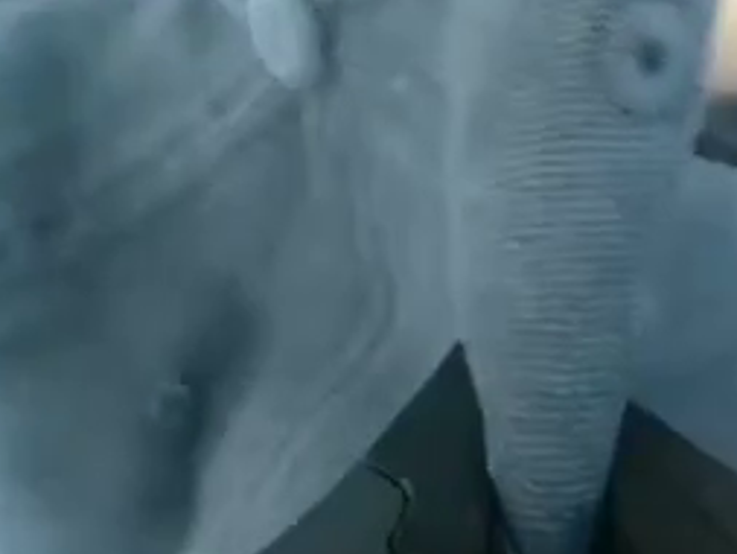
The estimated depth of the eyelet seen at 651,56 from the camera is 8.1 cm.
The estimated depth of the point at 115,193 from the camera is 14.4 cm.
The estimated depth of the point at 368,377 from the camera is 13.0 cm.
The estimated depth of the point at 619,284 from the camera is 8.1 cm.
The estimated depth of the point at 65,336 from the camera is 14.8 cm.
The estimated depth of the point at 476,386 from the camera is 8.9 cm.
